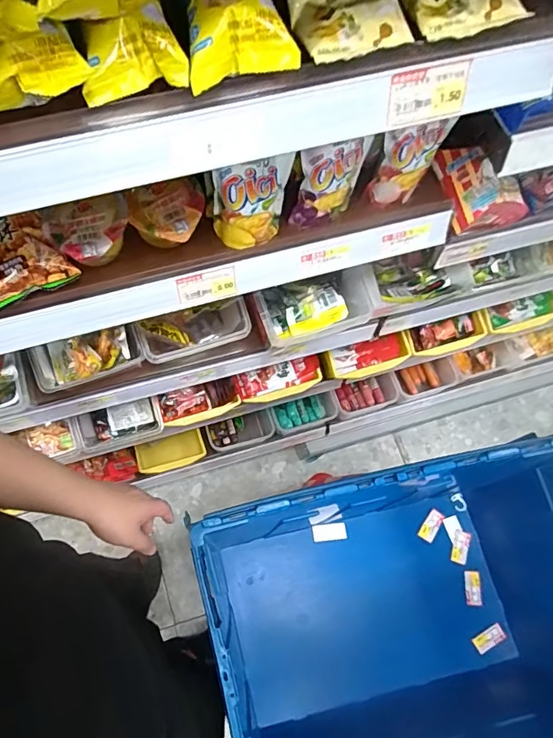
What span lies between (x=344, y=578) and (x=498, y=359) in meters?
0.826

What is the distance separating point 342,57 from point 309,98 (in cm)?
4.0

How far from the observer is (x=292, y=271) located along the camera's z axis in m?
0.607

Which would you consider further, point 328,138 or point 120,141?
point 328,138

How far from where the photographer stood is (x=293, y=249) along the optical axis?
589 mm

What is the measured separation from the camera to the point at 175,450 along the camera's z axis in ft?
3.858

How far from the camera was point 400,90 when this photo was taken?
0.433 m

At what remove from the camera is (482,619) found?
91.9cm

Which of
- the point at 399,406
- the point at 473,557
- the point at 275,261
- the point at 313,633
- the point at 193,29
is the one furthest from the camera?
the point at 399,406

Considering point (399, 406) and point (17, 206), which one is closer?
point (17, 206)

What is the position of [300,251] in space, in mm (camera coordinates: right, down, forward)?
(25, -134, 594)

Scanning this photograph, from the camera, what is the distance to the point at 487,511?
3.156 ft

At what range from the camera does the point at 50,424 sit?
0.887m

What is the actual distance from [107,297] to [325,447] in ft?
3.320

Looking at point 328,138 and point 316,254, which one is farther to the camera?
point 316,254

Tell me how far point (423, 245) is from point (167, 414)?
0.557 m

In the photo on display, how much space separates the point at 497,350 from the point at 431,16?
44.84 inches

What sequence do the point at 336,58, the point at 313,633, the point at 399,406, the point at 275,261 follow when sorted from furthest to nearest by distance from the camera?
the point at 399,406, the point at 313,633, the point at 275,261, the point at 336,58

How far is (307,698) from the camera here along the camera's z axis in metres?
0.814

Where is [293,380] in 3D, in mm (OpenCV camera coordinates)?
(31, 31, 1007)

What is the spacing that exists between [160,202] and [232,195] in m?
0.080

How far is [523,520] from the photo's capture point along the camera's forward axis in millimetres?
878

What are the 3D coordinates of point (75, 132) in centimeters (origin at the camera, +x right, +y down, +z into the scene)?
(-14.7, -16.9, 35.6)
